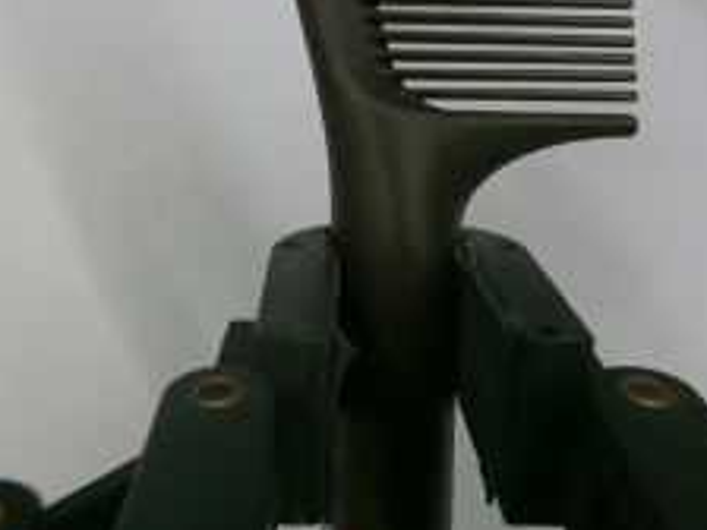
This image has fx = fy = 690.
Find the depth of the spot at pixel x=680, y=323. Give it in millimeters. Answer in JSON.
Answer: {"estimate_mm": 196}
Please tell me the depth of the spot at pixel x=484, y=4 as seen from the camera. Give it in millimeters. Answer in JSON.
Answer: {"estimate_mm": 89}
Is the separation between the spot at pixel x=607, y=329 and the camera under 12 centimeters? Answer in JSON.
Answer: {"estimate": false}
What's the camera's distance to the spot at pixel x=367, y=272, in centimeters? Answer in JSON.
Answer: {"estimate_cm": 9.0}
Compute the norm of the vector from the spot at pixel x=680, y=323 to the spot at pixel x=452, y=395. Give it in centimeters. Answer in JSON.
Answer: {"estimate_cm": 13.1}
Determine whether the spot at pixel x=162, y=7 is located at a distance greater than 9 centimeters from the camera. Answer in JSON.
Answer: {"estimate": true}
